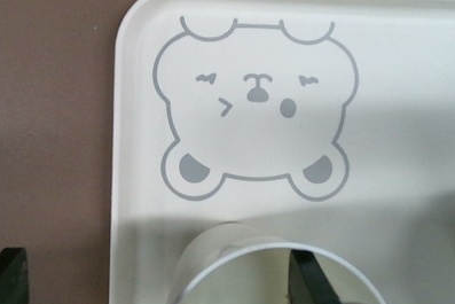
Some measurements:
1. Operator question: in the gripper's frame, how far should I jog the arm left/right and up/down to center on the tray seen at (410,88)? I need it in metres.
right 0.126 m, up 0.065 m
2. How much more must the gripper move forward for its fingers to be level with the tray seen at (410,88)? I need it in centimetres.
6.9 cm
